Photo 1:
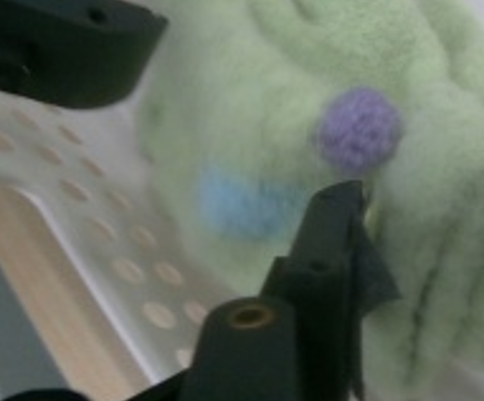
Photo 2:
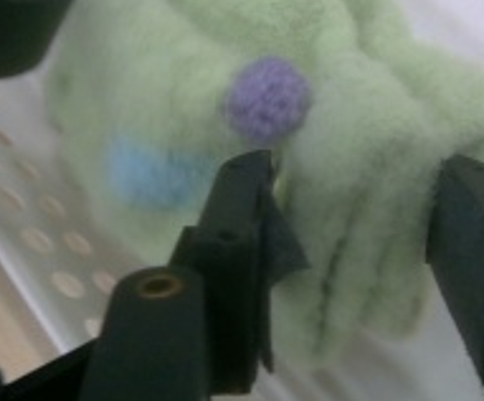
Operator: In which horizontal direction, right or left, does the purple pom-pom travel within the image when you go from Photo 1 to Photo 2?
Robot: left
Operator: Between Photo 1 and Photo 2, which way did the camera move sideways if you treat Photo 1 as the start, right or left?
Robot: right
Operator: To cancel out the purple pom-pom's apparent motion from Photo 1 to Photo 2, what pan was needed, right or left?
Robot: left
